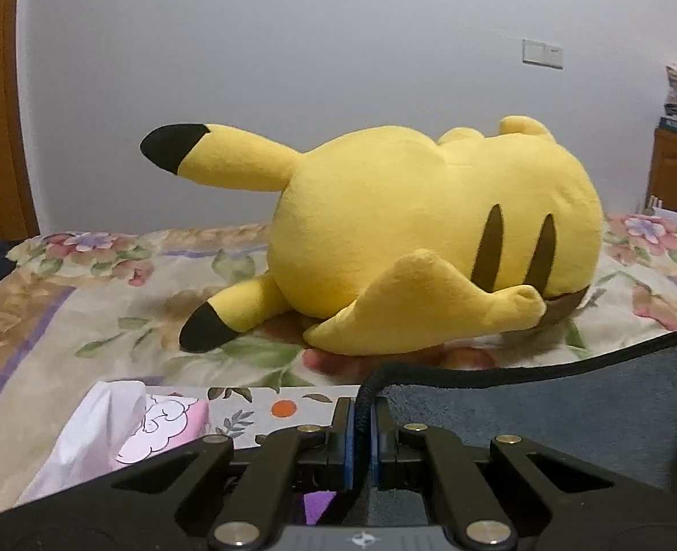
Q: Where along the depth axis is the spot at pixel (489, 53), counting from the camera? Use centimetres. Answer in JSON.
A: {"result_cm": 130.9}
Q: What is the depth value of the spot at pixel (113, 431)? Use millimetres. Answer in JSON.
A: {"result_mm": 211}
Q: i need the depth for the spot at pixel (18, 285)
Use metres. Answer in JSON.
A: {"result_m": 0.518}
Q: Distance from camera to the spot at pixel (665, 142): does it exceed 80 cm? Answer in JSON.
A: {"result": true}
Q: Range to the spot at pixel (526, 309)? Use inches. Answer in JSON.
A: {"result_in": 15.3}
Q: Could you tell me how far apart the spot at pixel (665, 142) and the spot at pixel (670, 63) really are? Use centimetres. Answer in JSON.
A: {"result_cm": 38.5}
